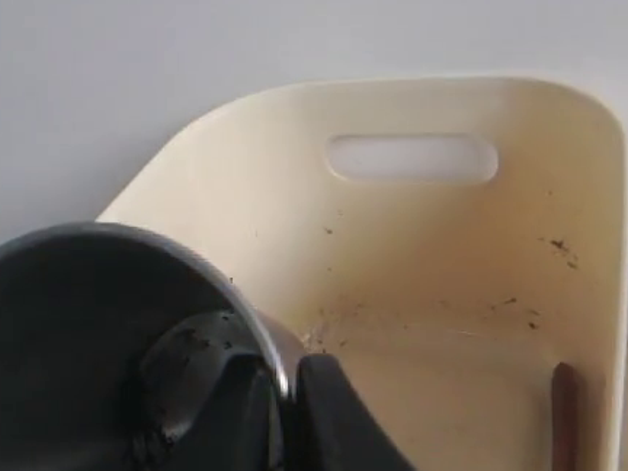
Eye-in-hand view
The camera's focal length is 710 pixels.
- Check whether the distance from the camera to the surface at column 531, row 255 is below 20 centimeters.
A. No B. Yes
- A. No
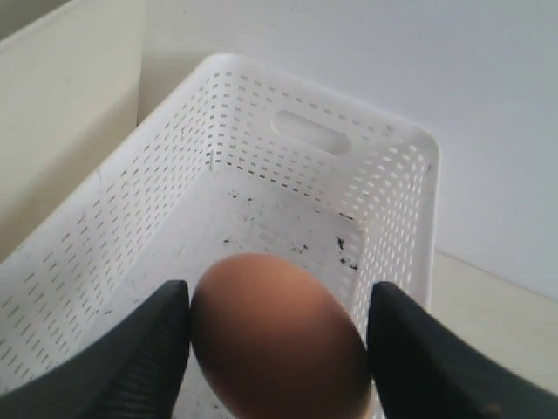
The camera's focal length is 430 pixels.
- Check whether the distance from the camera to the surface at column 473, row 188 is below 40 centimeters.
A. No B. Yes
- B. Yes
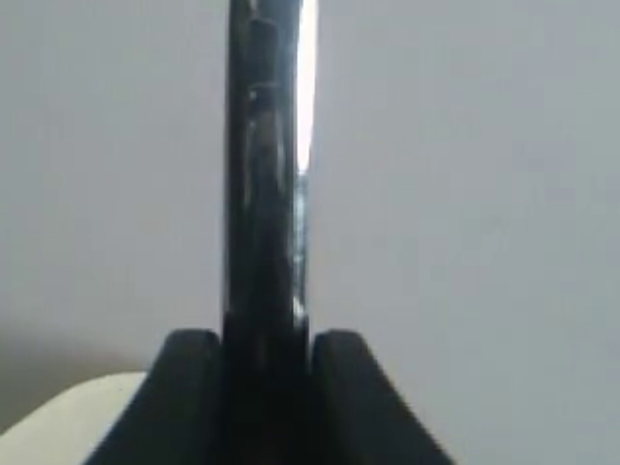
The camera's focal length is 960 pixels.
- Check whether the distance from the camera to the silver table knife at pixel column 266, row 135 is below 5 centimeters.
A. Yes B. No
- B. No
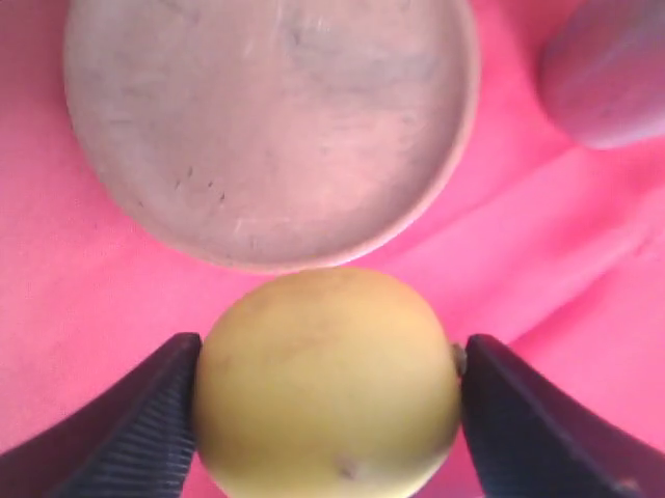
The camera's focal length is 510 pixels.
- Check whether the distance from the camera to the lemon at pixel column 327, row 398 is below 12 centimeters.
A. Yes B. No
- A. Yes
